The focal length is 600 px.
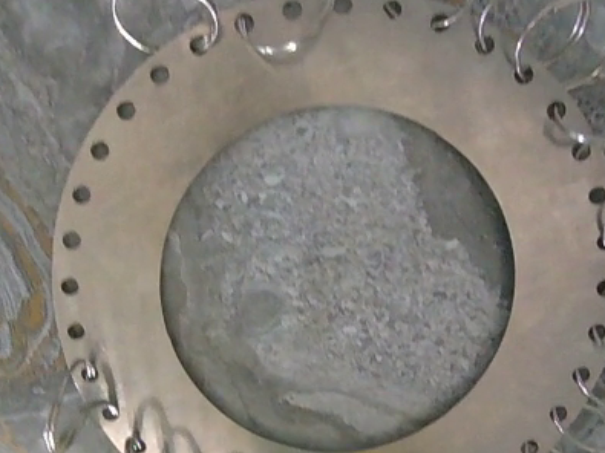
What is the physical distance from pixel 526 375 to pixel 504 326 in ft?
0.047

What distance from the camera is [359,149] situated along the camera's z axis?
146 mm

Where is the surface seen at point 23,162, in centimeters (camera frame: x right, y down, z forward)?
(-6.7, -1.5, 14.1)

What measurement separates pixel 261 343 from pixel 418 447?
0.163 ft

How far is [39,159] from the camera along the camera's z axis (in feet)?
0.463

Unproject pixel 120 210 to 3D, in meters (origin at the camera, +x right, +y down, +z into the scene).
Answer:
(-0.044, -0.004, 0.142)

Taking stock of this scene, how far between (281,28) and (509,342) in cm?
9.6

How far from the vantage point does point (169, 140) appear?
0.141 meters

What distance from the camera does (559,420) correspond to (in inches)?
6.18

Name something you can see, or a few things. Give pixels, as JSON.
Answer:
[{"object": "keyring", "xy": [89, 372]}]

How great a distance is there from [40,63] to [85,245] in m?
0.044

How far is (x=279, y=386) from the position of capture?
15.1 centimetres

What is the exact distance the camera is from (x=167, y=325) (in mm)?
148

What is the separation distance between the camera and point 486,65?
0.146 meters

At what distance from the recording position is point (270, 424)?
15.2 cm
